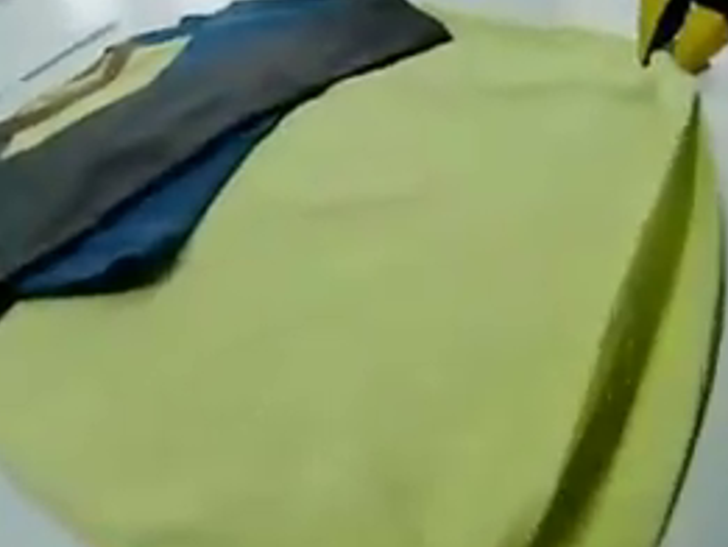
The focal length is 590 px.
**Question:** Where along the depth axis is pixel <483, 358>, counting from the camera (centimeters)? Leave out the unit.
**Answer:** 16.6

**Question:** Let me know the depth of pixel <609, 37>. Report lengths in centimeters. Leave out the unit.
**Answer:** 33.5

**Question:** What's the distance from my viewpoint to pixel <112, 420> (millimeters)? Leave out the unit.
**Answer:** 165

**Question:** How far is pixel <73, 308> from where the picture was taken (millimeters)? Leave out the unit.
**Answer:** 205

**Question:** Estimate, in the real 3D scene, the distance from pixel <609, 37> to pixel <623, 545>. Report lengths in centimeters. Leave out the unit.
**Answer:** 32.2

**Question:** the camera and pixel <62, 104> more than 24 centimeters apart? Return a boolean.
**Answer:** true

